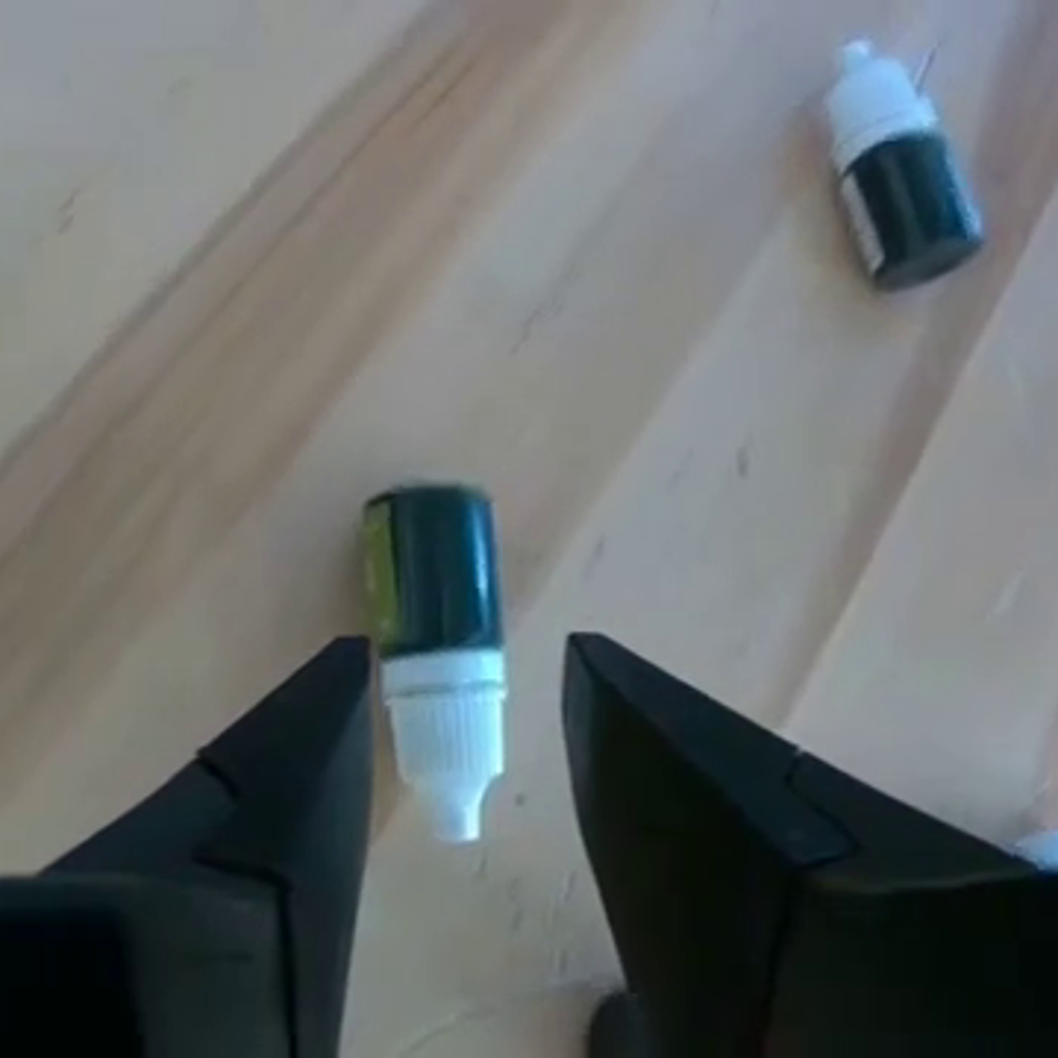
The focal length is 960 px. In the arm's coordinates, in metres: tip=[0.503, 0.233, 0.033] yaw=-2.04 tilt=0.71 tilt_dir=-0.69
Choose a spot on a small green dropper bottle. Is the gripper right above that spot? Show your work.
Small green dropper bottle: at (433, 580)
Going straight down, the gripper lands at: (449, 712)
Offset right in the picture: about -0.003 m
Offset up in the picture: about 0.017 m
Picture right, in the arm's axes = (cos(yaw), sin(yaw)) = (cos(-2.04), sin(-2.04)) = (-0.452, -0.892)
Picture up, in the arm's axes = (-sin(yaw), cos(yaw)) = (0.892, -0.452)
Move = offset right * picture right + offset up * picture up = -0.003 * (-0.452, -0.892) + 0.017 * (0.892, -0.452) = (0.017, -0.005) m
Target = tip + move = (0.503, 0.233) + (0.017, -0.005) = (0.520, 0.228) m
Distance to move = sqrt(0.017^2 + (-0.005)^2) = 0.018 m
Lined up (within 0.02 m)? 0.018 < 0.02, so yes
